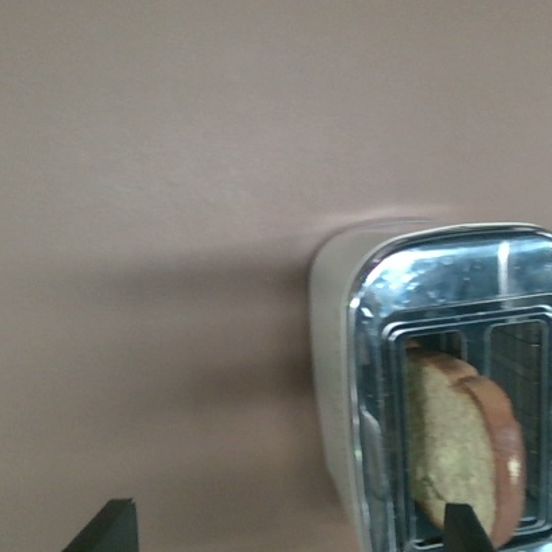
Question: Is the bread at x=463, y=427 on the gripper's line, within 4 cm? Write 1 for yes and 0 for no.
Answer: 0

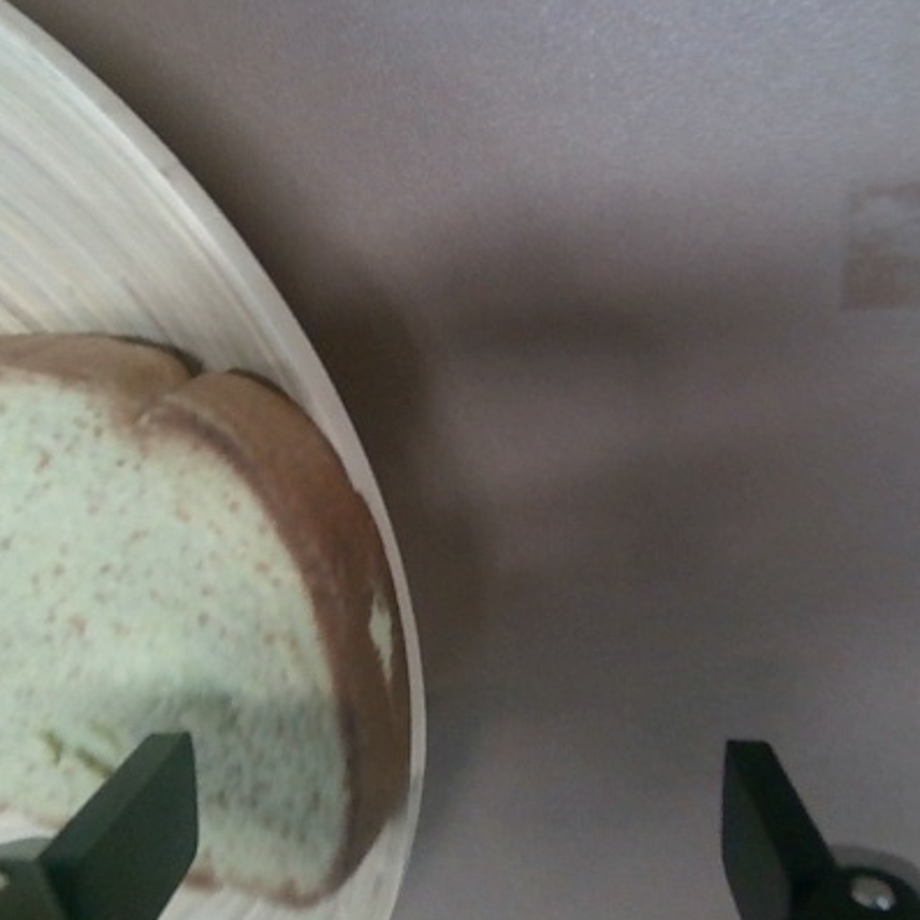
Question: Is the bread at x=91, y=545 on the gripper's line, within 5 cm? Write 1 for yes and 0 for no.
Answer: 0

